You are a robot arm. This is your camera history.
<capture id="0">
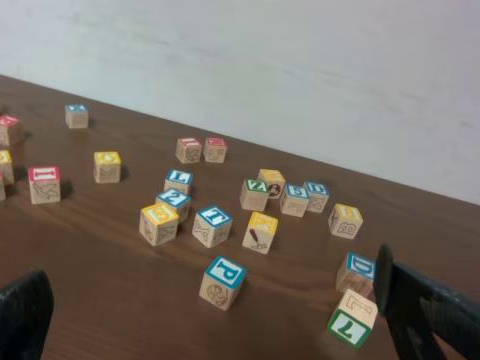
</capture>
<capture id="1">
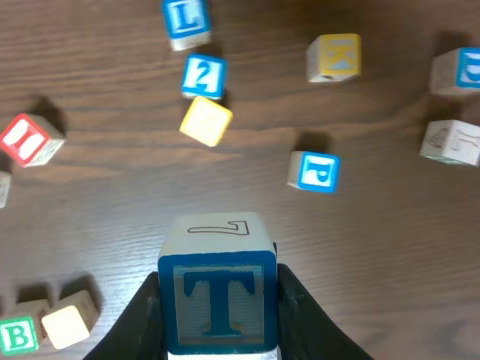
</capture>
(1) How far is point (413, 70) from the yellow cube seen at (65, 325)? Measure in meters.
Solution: 0.365
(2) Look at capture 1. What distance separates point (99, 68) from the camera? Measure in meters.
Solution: 0.264
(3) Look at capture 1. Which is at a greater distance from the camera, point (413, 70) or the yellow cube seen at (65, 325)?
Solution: point (413, 70)
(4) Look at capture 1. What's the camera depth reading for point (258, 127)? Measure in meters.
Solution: 0.285
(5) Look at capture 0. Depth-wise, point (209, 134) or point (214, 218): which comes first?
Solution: point (214, 218)
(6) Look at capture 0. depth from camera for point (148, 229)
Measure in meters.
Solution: 0.332
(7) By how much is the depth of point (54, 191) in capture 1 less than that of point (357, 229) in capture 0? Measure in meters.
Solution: 0.161
